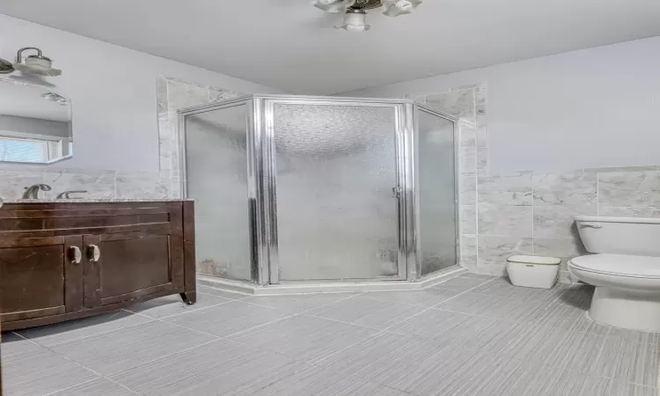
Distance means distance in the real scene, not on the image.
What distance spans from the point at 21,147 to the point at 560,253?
3.60 metres

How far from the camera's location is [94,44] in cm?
283

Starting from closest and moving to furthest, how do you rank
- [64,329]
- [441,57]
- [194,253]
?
[64,329] < [194,253] < [441,57]

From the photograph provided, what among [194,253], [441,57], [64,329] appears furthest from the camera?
[441,57]

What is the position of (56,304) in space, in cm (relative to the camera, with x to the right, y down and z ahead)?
(-127, 50, 203)

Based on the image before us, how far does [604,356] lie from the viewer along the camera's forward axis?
174cm

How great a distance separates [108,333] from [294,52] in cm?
216

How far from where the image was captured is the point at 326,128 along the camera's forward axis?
306 cm

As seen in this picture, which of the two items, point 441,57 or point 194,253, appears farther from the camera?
point 441,57

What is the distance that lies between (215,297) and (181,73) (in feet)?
5.69

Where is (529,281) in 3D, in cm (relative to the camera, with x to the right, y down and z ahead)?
(140, 58, 306)

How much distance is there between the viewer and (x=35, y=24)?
8.43 ft

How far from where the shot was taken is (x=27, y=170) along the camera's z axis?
2.52m

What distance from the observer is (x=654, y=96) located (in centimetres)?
287

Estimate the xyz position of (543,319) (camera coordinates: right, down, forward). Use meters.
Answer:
(1.12, 0.63, 2.29)

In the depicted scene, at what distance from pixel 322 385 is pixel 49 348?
127 cm

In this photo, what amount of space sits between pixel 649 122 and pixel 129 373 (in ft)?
10.9

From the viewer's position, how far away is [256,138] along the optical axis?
2.96 meters

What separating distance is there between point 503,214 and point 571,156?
64cm

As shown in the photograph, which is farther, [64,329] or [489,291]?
[489,291]

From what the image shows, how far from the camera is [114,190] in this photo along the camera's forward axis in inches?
114

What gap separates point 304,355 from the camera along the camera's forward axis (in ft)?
5.85

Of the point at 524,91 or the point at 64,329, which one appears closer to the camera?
the point at 64,329
